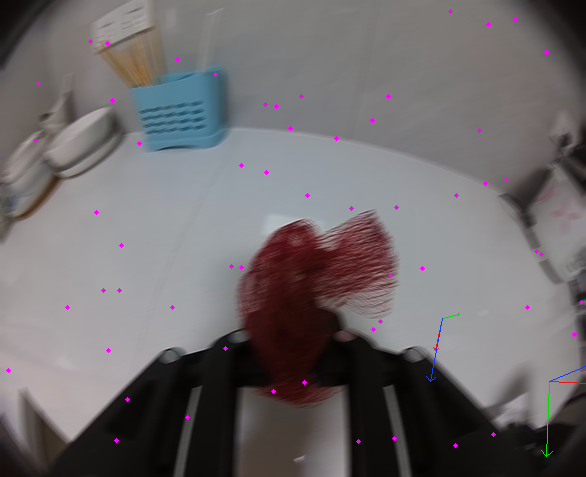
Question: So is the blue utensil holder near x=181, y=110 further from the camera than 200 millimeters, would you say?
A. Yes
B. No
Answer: A

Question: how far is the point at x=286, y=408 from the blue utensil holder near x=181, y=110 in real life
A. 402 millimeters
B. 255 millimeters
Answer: A

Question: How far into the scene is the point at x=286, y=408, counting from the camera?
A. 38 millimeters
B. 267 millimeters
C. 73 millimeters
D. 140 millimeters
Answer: D

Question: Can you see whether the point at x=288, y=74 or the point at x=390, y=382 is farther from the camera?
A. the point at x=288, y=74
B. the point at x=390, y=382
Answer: A

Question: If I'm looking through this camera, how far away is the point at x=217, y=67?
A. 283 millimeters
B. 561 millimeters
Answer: A

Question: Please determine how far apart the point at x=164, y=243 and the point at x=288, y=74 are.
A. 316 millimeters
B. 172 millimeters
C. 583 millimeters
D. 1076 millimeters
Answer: A

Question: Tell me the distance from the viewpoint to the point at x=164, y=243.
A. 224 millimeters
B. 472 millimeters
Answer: A

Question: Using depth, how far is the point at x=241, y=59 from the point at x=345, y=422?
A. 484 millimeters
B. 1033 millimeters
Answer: A

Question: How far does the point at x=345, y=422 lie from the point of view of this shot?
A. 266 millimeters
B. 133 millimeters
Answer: B

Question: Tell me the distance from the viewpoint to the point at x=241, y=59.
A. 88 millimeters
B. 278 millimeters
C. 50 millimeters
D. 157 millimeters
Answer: B

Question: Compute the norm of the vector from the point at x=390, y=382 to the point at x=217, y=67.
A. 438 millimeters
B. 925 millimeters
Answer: A

